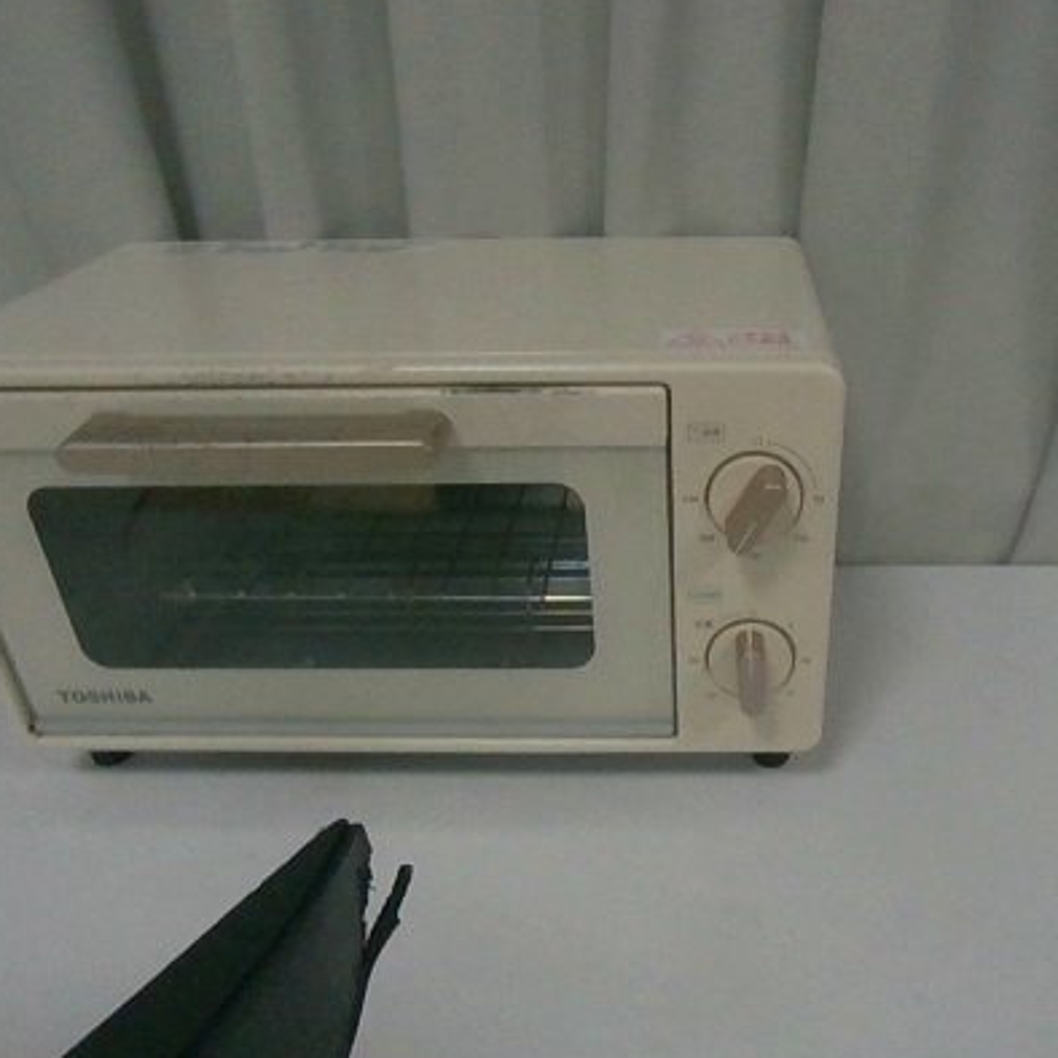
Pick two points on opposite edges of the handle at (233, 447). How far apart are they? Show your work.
Physical span: about 13.7 cm
Endpoints: (57, 449), (441, 446)
Span in pixels = sqrt((441 - 57)^2 + (449 - 446)^2) = 384 px
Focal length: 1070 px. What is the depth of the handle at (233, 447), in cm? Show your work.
Distance = focal length * physical span / span in pixels = 1070 * 13.7 / 384 = 38.2 cm
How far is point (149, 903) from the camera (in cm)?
43.1
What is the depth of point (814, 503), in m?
0.40
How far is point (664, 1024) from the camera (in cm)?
37.9
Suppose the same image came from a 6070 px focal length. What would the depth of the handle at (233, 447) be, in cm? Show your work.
Distance = focal length * physical span / span in pixels = 6070 * 13.7 / 384 = 216.6 cm
